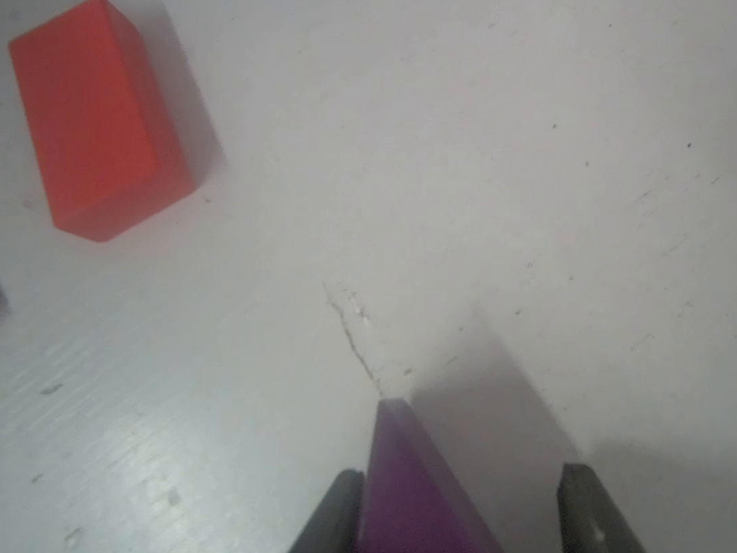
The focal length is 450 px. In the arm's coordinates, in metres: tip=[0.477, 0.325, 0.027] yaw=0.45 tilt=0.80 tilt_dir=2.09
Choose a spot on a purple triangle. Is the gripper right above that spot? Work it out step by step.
Purple triangle: at (411, 539)
Spot straight below the gripper: (437, 478)
Offset right in the image ≈ -0.004 m
Offset up in the image ≈ -0.005 m
Image right, in the arm's axes = (cos(yaw), sin(yaw)) = (cos(0.45), sin(0.45)) = (0.900, 0.435)
Image up, in the arm's axes = (-sin(yaw), cos(yaw)) = (-0.435, 0.900)
Move = offset right × image right + offset up × image up = -0.004 × (0.900, 0.435) + (-0.005) × (-0.435, 0.900) = (-0.001, -0.006) m
Target = tip + move = (0.477, 0.325) + (-0.001, -0.006) = (0.476, 0.319) m
Distance to move = √((-0.001)² + (-0.006)²) = 0.006 m
Lined up (within 0.02 m)? 0.006 < 0.02, so yes
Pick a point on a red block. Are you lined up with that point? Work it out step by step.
Red block: at (111, 161)
Spot straight below the gripper: (437, 478)
Offset right in the image ≈ -0.079 m
Offset up in the image ≈ 0.065 m
Image right, in the arm's axes = (cos(yaw), sin(yaw)) = (cos(0.45), sin(0.45)) = (0.900, 0.435)
Image up, in the arm's axes = (-sin(yaw), cos(yaw)) = (-0.435, 0.900)
Move = offset right × image right + offset up × image up = -0.079 × (0.900, 0.435) + 0.065 × (-0.435, 0.900) = (-0.099, 0.024) m
Target = tip + move = (0.477, 0.325) + (-0.099, 0.024) = (0.378, 0.349) m
Distance to move = √((-0.099)² + 0.024²) = 0.102 m
Lined up (within 0.02 m)? 0.102 ≥ 0.02, so no
